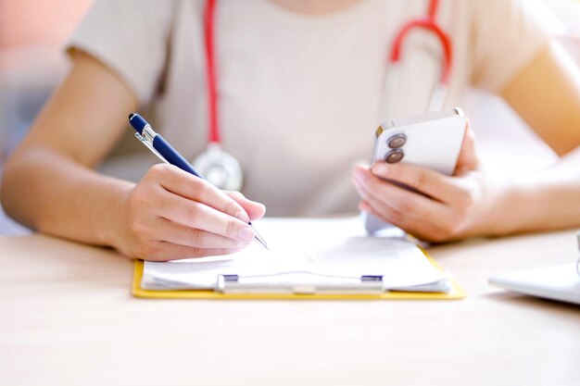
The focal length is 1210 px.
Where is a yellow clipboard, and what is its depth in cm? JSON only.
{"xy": [215, 294], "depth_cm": 81.5}
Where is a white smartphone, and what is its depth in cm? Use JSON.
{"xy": [419, 146], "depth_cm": 91.7}
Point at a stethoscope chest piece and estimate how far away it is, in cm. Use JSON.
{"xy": [220, 168], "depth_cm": 115.2}
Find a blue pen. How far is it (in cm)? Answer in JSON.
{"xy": [168, 152], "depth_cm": 87.7}
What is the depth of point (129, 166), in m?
1.267
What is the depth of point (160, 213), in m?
0.860
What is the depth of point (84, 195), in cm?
95.0
